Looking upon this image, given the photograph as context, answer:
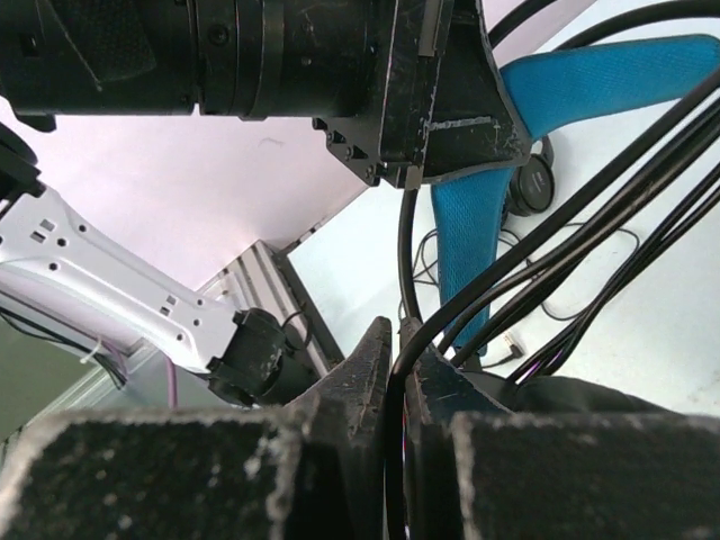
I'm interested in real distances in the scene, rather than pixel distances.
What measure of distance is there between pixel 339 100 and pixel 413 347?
0.096 m

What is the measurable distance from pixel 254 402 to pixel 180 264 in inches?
14.36

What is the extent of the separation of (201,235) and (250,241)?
0.076 m

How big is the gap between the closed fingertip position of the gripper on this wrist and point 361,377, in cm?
5.2

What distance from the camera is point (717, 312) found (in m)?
0.385

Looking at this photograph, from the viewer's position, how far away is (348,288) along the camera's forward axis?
0.634 metres

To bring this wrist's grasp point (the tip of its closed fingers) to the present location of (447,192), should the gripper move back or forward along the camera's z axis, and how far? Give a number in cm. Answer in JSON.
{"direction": "forward", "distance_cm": 6.4}

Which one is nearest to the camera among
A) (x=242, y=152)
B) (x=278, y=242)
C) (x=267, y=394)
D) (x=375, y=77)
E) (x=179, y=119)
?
(x=375, y=77)

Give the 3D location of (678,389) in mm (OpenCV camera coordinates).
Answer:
(257, 97, 369)

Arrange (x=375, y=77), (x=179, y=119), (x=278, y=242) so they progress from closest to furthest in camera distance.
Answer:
(x=375, y=77) → (x=179, y=119) → (x=278, y=242)

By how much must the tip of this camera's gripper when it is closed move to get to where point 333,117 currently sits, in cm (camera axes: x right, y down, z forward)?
(-2.0, -7.5, 3.1)

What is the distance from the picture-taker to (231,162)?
0.718 m

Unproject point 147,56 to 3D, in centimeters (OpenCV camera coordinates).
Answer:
(-5.7, -5.8, 13.5)

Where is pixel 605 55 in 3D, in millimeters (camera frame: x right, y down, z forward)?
(94, -82, 178)

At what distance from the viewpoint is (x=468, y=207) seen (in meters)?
0.216

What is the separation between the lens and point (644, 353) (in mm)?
399

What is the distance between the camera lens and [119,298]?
396 mm

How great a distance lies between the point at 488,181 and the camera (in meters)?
0.224

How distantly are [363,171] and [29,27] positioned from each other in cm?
10.8

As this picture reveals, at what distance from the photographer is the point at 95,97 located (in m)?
0.138

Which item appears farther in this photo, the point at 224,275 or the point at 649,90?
the point at 224,275

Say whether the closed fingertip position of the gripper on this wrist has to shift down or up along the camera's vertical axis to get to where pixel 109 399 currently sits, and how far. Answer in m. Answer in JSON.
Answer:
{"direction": "down", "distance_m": 0.181}

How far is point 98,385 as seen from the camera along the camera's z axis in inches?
31.75

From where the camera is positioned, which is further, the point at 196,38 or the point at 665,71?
the point at 665,71

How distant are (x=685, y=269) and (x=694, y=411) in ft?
0.436

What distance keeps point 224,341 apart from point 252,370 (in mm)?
40
